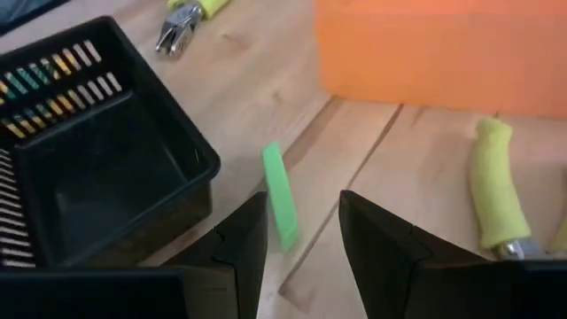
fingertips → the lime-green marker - 3.4 centimeters
